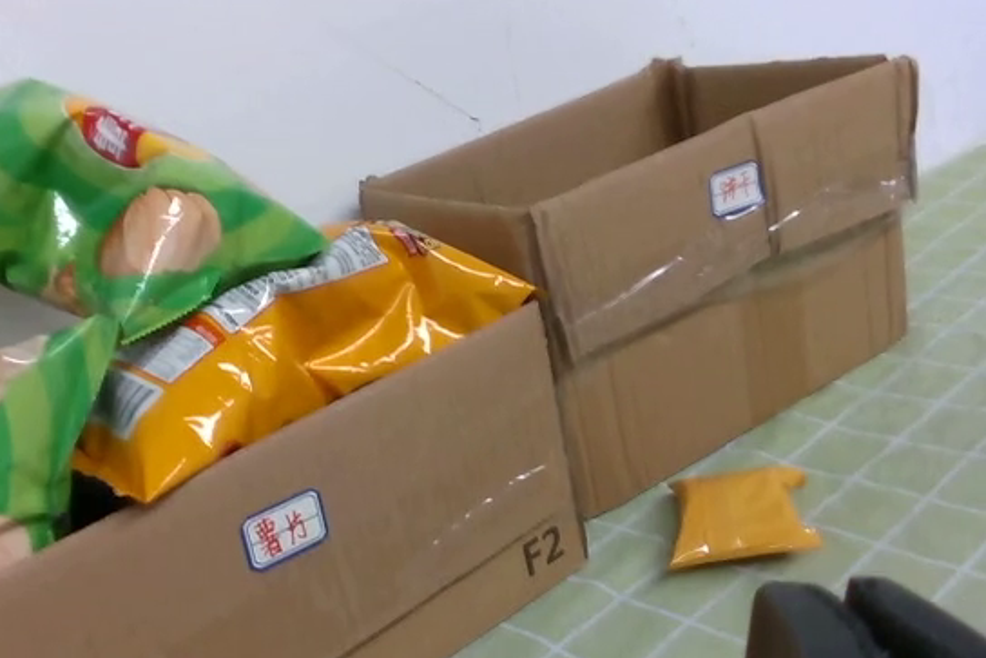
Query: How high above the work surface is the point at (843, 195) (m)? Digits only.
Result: 0.142
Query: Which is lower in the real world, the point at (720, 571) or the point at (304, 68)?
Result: point at (720, 571)
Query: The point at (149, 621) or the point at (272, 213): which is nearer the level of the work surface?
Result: point at (149, 621)
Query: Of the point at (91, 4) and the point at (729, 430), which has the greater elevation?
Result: point at (91, 4)
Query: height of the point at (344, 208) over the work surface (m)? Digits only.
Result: 0.186
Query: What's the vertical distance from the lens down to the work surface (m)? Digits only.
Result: 0.337
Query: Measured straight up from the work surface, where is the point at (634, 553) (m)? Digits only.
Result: 0.000
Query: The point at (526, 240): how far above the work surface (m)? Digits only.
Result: 0.189
